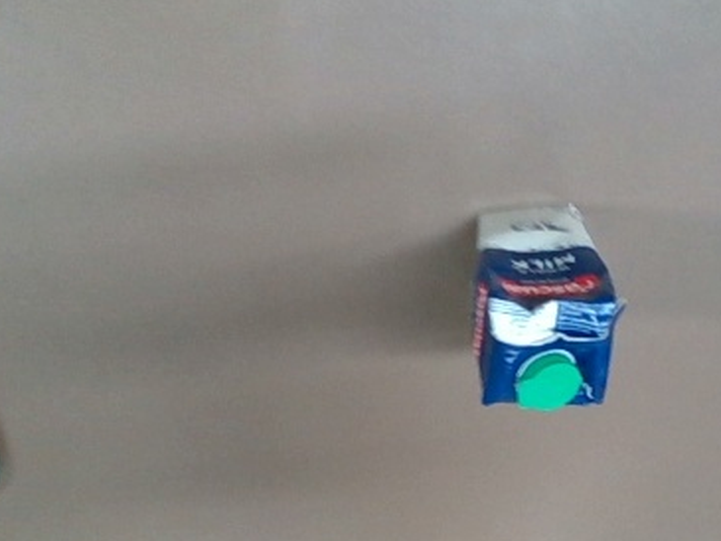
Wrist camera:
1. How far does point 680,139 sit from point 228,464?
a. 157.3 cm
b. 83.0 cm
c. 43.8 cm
c. 43.8 cm
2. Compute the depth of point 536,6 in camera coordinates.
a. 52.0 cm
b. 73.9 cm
a. 52.0 cm
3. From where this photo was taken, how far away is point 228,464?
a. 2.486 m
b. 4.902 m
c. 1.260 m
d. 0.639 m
d. 0.639 m
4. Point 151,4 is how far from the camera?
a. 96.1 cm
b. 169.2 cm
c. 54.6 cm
c. 54.6 cm
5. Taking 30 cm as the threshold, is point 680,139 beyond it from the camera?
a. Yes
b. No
a. Yes
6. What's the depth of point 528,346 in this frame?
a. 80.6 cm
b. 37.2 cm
b. 37.2 cm
